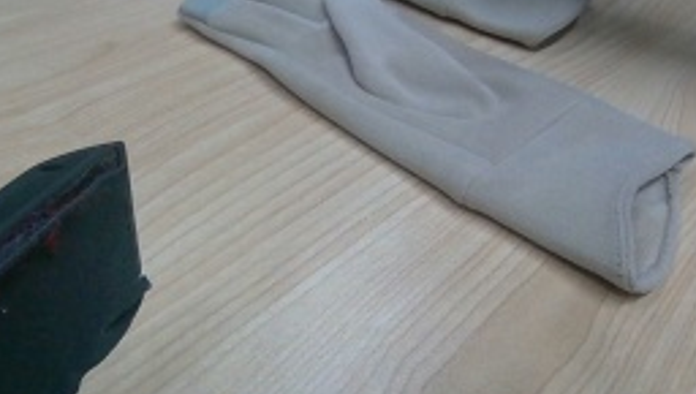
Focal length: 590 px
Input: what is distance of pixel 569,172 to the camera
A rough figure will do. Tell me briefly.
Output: From where the picture was taken, pixel 569,172 is about 0.21 meters away.
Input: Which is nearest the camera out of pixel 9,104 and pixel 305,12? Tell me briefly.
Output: Of pixel 9,104 and pixel 305,12, the one in front from the camera's view is pixel 9,104.
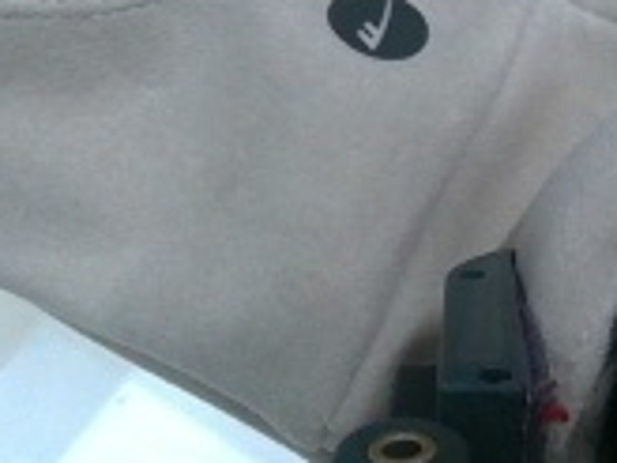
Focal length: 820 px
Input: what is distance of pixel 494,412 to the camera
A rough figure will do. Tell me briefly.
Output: From where the picture was taken, pixel 494,412 is about 0.07 meters away.
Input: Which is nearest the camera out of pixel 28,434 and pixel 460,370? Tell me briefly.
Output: Of pixel 28,434 and pixel 460,370, the one in front from the camera's view is pixel 460,370.
